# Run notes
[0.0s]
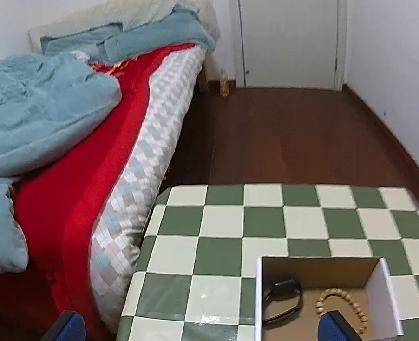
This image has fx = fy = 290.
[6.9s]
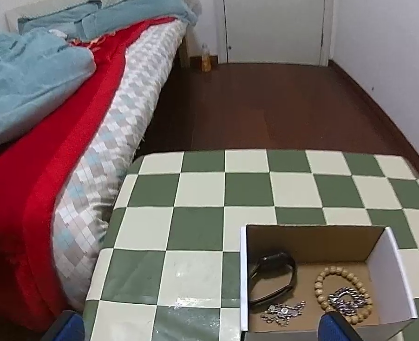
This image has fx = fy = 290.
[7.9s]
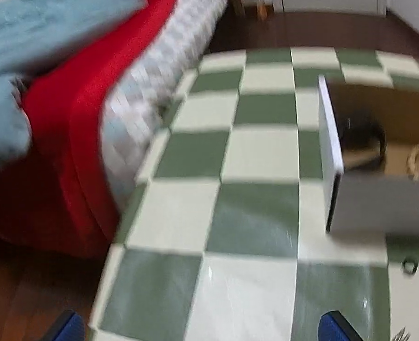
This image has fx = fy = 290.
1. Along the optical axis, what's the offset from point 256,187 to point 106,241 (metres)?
0.22 metres
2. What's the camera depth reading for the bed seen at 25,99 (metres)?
0.46 metres
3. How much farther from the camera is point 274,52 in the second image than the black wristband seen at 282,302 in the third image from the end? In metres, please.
1.88 metres
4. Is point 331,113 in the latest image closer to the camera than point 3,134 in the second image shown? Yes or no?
yes
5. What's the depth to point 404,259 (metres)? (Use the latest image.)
0.18 metres
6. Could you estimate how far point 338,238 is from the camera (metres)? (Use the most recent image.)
0.21 metres
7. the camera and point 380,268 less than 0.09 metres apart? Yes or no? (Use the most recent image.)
no
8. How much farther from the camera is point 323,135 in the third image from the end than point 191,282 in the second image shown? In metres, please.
1.33 metres
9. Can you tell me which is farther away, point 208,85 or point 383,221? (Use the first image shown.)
point 208,85
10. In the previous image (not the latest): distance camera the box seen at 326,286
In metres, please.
0.31 metres
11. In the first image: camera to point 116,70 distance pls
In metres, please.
1.52 metres
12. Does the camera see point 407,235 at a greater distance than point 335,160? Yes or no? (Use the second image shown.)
no
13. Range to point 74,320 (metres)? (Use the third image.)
0.09 metres
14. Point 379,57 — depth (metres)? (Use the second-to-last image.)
1.44 metres
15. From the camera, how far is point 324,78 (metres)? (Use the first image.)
2.29 metres
